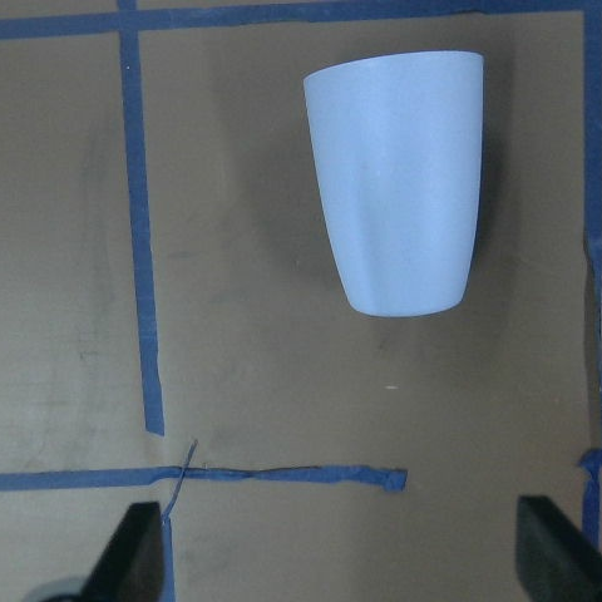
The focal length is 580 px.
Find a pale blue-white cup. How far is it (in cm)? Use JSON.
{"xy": [396, 118], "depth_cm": 23.0}
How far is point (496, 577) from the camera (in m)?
0.326
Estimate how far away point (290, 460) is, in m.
0.319
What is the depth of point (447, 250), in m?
0.248
